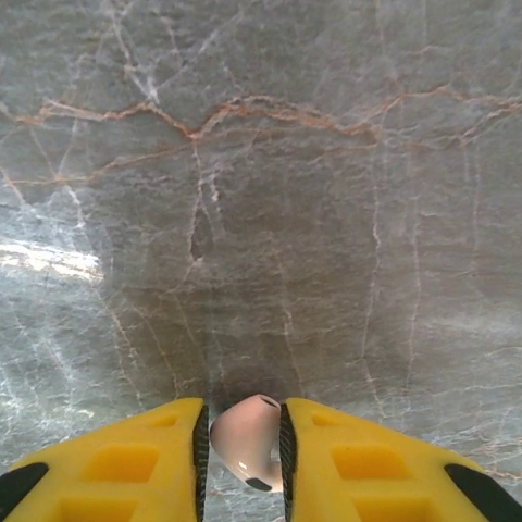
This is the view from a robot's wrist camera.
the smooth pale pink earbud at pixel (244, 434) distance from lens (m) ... 0.089
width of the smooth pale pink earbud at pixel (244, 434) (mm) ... 13
